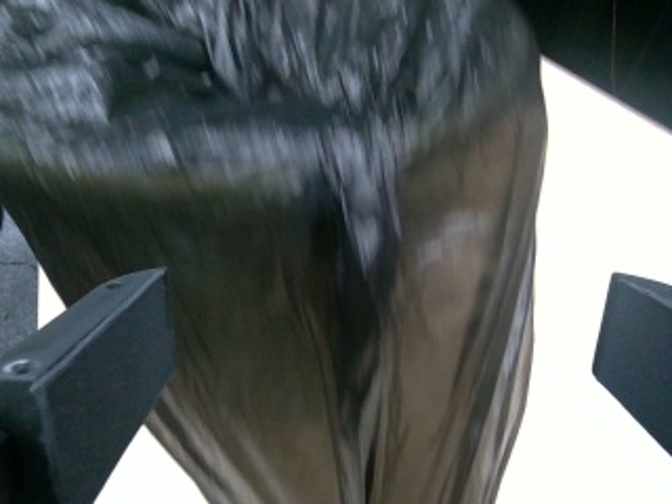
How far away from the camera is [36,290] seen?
1222 mm

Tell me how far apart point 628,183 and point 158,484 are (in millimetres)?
441

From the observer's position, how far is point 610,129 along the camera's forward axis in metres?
0.473

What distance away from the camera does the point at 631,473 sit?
245 millimetres

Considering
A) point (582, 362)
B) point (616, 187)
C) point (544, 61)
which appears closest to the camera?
point (582, 362)

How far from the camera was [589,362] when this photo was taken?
292mm

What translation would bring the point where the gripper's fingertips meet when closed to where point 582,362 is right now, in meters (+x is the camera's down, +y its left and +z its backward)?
(0.064, -0.150, -0.179)

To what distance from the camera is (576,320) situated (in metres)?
0.313

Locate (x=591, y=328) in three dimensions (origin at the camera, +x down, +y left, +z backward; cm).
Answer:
(5.2, -17.4, -30.9)

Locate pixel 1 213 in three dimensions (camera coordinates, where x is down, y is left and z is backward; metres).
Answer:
(-0.034, 0.296, -0.401)

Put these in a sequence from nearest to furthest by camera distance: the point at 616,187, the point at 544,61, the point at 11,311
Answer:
the point at 616,187 < the point at 544,61 < the point at 11,311

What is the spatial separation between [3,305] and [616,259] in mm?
1350

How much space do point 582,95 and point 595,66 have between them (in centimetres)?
121.6

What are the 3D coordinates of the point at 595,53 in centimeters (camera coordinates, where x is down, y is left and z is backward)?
(-65.4, -85.5, -149.0)

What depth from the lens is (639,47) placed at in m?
1.408

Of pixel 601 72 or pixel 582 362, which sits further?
pixel 601 72

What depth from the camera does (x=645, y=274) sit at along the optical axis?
1.115 ft

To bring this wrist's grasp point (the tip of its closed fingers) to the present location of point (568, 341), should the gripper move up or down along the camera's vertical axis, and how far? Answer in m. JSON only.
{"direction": "down", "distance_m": 0.053}

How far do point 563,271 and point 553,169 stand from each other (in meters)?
0.132

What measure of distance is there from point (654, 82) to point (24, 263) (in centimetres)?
196.3

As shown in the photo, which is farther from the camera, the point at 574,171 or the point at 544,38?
the point at 544,38

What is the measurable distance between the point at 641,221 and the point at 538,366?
0.184 meters

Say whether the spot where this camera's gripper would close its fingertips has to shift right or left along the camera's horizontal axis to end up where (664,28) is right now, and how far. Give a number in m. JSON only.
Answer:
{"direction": "right", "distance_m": 0.963}

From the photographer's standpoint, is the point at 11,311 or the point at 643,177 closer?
the point at 643,177

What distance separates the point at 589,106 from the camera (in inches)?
19.83

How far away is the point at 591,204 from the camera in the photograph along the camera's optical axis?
1.292 feet

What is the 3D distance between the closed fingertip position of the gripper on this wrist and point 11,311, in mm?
1338
